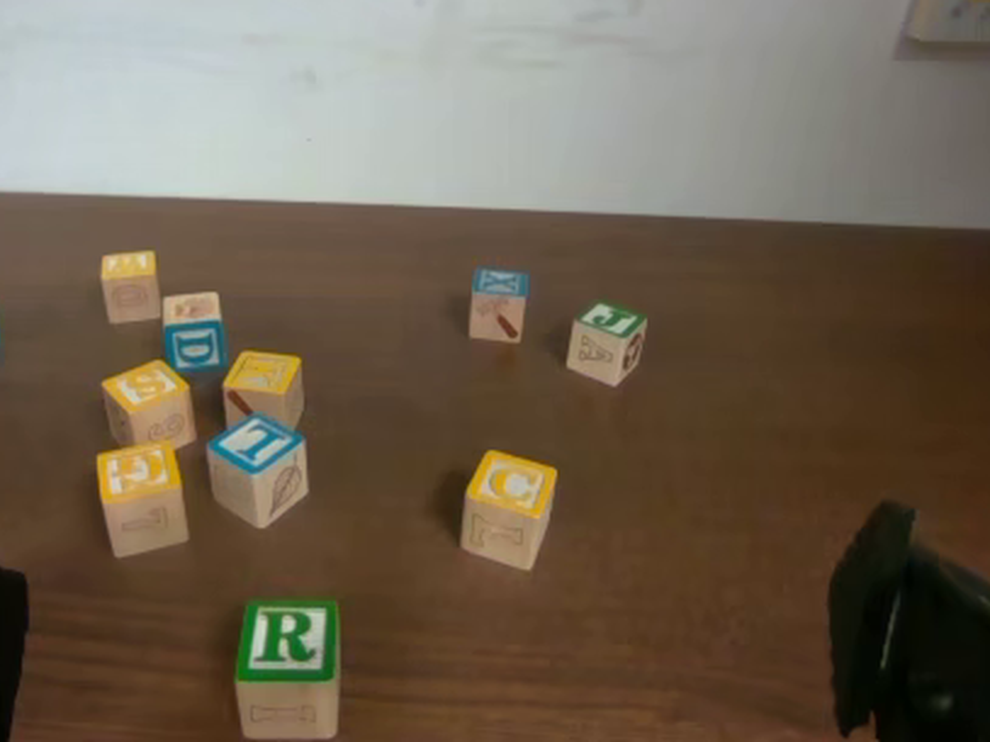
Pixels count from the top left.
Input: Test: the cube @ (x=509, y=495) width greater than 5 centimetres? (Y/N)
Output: N
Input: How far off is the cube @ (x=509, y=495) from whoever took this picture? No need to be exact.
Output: Roughly 31 centimetres from the viewpoint.
